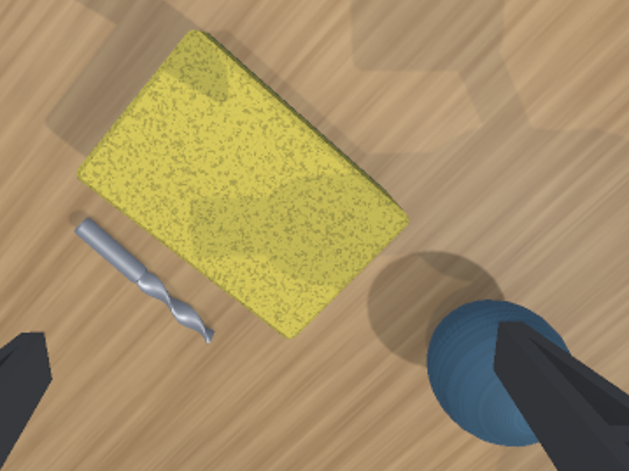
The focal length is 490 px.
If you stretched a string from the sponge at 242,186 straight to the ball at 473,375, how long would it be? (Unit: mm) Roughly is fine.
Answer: 113
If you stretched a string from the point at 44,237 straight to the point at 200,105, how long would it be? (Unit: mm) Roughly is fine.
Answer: 103
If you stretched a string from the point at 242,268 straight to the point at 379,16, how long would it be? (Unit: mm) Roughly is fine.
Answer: 113
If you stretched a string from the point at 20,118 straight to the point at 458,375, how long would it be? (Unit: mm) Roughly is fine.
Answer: 203
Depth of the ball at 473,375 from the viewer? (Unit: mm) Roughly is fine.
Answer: 201
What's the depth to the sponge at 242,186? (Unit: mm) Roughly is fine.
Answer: 175
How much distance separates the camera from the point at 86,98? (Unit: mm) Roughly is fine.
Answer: 188
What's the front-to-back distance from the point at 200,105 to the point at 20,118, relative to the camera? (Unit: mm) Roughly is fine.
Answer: 25
